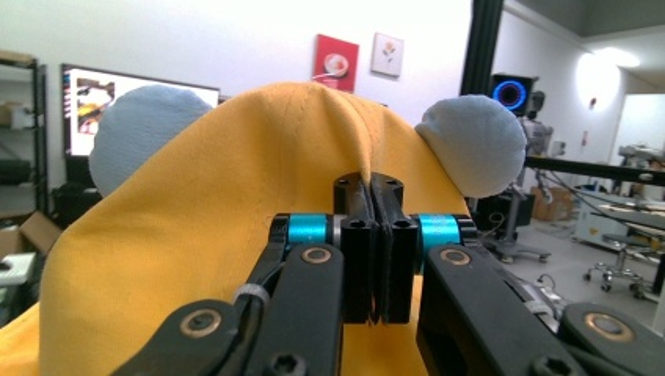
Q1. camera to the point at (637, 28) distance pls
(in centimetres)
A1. ~476 cm.

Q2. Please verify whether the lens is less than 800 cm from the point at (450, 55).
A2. Yes.

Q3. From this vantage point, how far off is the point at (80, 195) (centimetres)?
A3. ~225 cm.

